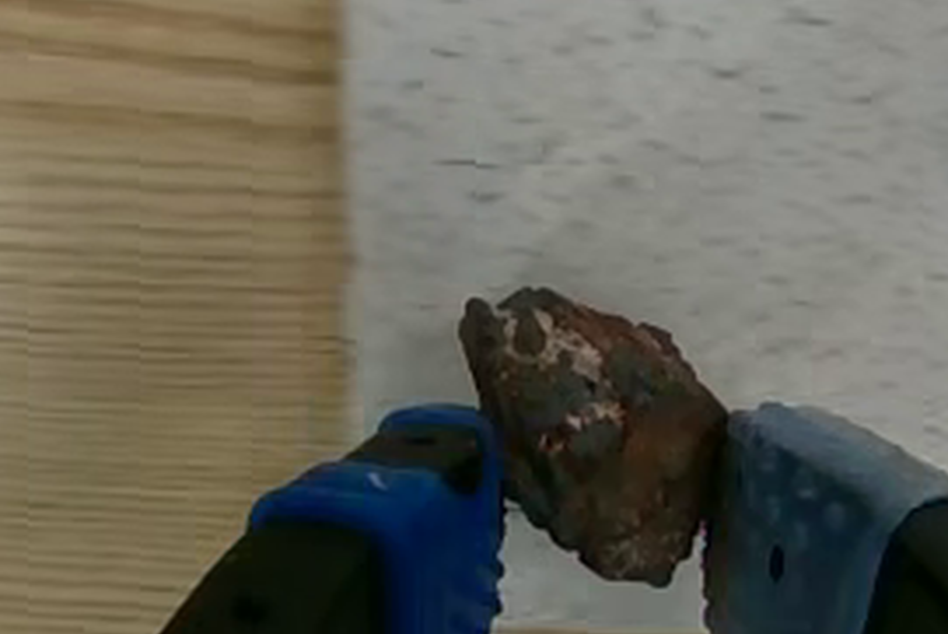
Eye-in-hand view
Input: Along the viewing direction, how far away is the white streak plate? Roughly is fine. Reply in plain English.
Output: 11 cm from the camera.
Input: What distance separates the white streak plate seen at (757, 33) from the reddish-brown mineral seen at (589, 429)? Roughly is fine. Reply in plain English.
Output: It's about 4 cm.
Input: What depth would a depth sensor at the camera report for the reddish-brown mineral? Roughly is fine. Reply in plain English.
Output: Looks like 13 cm.
